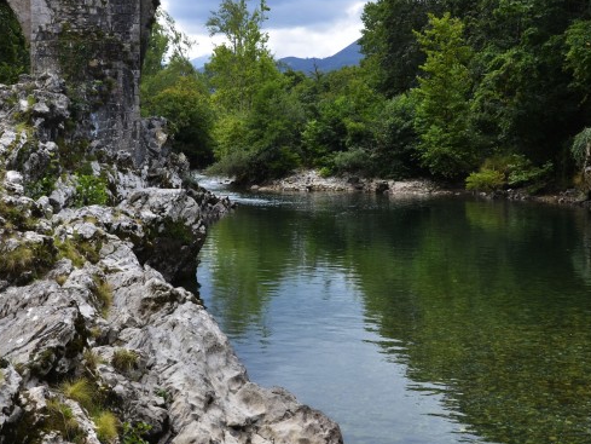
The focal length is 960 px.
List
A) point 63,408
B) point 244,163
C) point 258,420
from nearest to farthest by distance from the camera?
point 63,408 → point 258,420 → point 244,163

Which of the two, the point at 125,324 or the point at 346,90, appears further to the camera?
the point at 346,90

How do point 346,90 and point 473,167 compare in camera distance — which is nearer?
point 473,167

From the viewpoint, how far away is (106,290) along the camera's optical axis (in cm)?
800

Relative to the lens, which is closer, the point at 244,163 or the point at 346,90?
the point at 244,163

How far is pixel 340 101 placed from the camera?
42.6m

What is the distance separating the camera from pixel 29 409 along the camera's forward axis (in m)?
5.13

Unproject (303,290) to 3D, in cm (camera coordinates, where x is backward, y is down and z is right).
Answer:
(-1296, 92, 11)

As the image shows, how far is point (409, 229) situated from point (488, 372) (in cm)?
1254

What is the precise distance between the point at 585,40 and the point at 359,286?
14969mm

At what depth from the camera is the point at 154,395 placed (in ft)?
21.3

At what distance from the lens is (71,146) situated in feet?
42.8

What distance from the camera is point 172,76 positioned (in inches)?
2474

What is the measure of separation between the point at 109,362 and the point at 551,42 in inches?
908

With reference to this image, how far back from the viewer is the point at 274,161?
137 ft

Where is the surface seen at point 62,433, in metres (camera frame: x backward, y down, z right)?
(-5.14, 1.11, -1.23)

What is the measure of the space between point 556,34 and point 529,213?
6.56 meters

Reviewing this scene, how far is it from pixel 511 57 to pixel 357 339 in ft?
66.7

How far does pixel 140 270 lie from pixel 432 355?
2.89 m

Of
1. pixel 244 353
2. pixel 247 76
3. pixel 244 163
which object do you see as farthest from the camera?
pixel 247 76

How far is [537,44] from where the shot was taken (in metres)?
27.9

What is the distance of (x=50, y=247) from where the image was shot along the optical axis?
8.14 meters

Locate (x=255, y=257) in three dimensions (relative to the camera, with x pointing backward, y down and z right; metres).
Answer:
(-16.35, 0.59, -0.68)
